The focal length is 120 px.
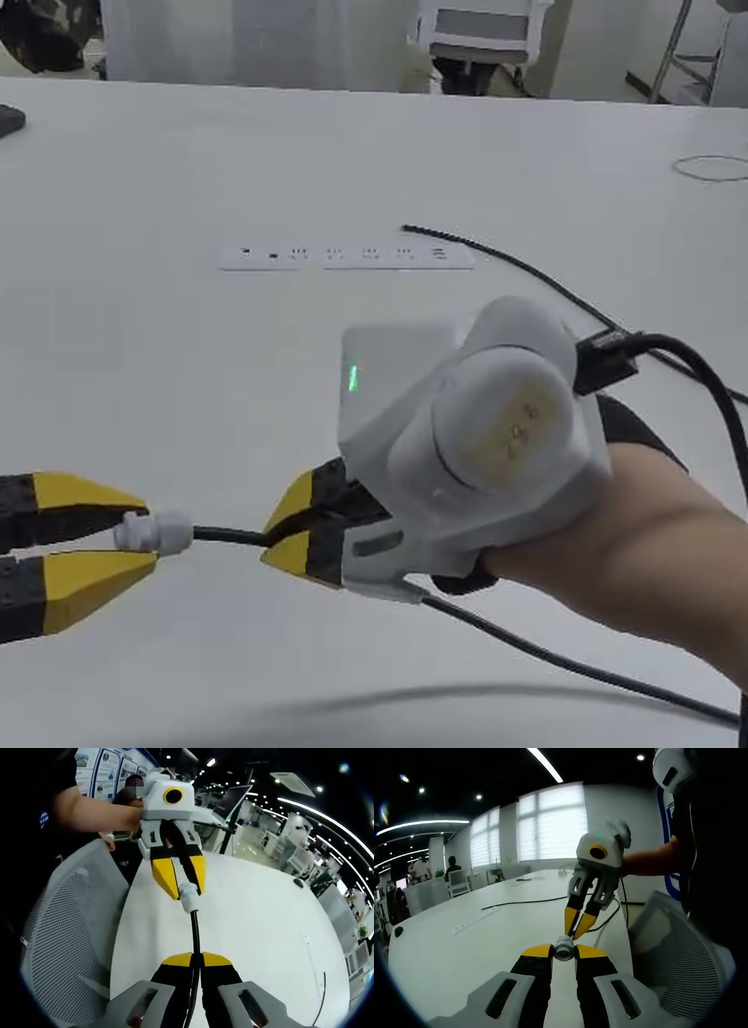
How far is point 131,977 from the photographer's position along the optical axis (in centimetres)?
16.1

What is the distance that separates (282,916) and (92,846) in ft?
2.004

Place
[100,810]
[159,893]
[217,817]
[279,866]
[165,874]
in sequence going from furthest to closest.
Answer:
[279,866] > [217,817] > [159,893] > [100,810] > [165,874]

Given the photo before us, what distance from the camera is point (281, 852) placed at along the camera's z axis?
8.978 ft

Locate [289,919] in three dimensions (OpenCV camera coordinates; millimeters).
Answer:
(374, 103, 356)

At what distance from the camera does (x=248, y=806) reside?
3.915m

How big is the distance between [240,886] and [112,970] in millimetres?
452

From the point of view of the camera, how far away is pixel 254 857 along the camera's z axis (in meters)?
2.774

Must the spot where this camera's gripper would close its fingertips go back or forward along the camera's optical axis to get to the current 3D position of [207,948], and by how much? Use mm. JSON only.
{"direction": "forward", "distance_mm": 111}

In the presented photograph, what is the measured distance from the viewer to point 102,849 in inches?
8.96

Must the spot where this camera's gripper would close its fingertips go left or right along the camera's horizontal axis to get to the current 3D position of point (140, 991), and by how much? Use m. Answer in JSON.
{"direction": "left", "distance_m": 0.029}

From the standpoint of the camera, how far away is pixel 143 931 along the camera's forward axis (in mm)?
233

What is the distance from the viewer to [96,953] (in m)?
0.162

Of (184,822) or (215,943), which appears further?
(215,943)

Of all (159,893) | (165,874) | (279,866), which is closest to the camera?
(165,874)

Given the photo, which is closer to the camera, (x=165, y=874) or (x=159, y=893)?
(x=165, y=874)

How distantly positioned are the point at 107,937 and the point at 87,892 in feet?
0.333

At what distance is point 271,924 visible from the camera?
0.322 metres

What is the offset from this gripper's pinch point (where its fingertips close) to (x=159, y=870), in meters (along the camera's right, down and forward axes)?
(-0.038, -0.085, 0.001)

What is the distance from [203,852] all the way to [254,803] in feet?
18.953

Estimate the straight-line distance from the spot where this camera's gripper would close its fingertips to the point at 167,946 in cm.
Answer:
11.9

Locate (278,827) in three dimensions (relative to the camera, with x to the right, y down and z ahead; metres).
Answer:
(3.470, -2.591, 3.493)

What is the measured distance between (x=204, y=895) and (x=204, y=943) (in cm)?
14.6

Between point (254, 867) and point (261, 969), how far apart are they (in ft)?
1.686

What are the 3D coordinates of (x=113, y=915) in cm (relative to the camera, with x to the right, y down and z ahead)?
(-17.9, 5.3, 24.1)

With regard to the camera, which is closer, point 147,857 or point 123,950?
point 147,857

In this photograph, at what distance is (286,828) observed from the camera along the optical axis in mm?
2762
